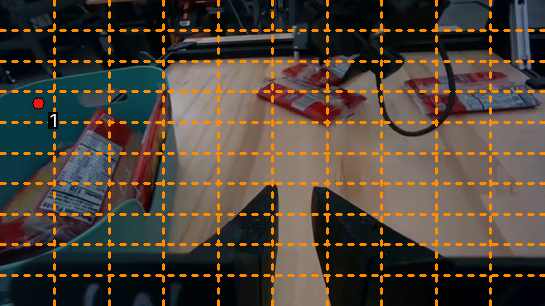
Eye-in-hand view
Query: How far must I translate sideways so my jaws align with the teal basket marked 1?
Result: left by 28.6 cm
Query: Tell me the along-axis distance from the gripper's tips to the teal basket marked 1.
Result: around 23.7 cm
